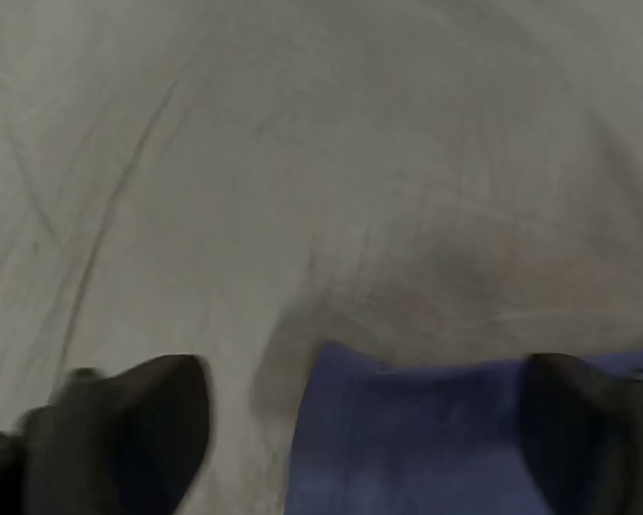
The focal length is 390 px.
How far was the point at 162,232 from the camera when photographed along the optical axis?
148 millimetres

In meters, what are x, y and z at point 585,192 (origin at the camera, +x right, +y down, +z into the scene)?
(0.106, -0.023, 0.133)

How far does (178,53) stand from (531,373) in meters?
0.21

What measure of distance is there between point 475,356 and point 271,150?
109 mm

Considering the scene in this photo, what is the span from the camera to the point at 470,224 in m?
0.14

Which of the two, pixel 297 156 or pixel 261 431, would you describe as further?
pixel 297 156

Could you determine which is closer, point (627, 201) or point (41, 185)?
point (627, 201)

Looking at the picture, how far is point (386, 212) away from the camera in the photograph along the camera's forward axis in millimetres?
141

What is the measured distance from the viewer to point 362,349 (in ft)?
0.42

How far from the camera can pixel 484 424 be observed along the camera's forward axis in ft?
0.40

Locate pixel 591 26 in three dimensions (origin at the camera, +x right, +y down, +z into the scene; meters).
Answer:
(0.151, -0.124, 0.157)

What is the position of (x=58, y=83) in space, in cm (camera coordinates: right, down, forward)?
(-15.6, -9.1, 18.1)

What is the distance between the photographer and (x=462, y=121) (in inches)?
5.83

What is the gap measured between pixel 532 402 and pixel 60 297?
17.6cm

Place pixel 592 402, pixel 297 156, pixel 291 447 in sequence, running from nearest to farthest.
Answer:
pixel 592 402 < pixel 291 447 < pixel 297 156

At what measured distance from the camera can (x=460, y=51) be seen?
6.22 inches

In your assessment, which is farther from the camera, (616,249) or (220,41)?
(220,41)

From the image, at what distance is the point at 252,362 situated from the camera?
13.1 centimetres

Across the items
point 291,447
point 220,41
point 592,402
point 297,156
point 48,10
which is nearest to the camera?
point 592,402

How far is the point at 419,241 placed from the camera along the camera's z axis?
13.6 centimetres

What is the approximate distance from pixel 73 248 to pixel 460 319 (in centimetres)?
15.6

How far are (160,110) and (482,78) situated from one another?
150 millimetres

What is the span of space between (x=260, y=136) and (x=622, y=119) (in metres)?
0.17
